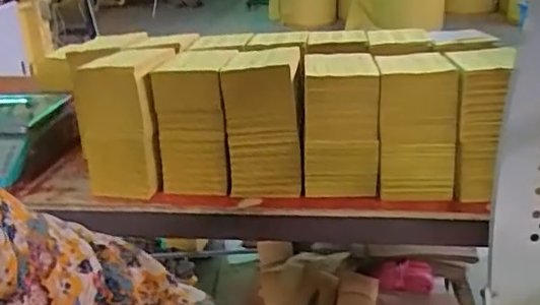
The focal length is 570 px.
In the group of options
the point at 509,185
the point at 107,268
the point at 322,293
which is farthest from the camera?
the point at 322,293

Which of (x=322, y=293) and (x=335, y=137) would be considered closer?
(x=335, y=137)

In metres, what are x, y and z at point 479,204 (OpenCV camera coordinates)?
(0.329, 0.082, 0.901)

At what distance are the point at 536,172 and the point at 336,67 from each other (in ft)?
1.12

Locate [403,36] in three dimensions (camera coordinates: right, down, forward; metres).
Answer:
(0.249, -0.217, 1.070)

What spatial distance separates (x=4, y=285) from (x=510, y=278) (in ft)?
2.20

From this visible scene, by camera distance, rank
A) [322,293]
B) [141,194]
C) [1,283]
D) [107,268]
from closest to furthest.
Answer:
[1,283] → [107,268] → [141,194] → [322,293]

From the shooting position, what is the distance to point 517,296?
2.482 ft

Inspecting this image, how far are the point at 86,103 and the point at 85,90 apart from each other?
22 mm

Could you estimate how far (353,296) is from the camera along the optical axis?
1229 millimetres

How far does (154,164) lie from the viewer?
38.54 inches

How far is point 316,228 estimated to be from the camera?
92.3cm

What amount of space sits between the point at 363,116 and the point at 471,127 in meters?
0.17

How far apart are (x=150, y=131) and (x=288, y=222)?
271 mm

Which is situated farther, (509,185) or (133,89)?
(133,89)

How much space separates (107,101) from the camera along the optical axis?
965 mm

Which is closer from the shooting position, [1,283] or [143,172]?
[1,283]

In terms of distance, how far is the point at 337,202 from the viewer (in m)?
0.93

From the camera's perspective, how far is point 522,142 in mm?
703

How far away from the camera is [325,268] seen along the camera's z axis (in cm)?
131.8

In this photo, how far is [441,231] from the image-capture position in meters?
0.91

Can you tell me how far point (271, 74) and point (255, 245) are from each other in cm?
76.5

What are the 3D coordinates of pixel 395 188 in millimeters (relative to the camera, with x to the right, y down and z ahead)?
(204, 59, 932)
